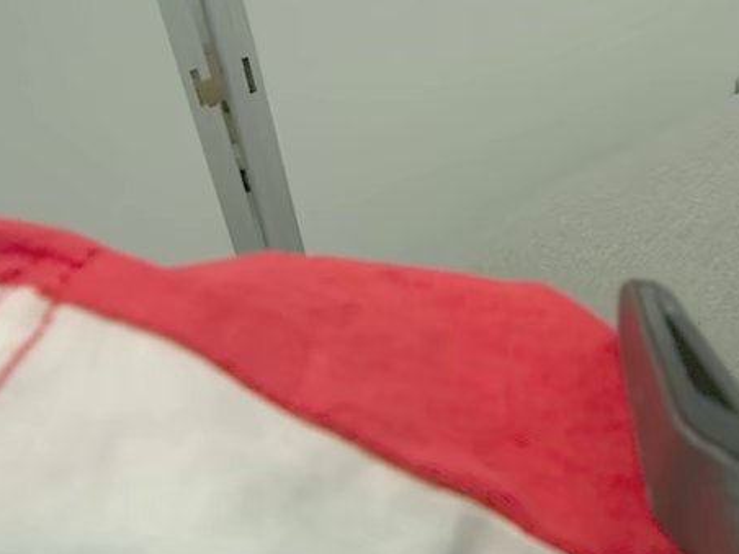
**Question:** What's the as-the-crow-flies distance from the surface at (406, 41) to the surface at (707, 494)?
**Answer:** About 0.880 meters.

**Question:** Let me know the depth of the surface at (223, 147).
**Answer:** About 0.807 meters.

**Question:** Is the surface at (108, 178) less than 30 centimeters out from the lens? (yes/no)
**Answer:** No.

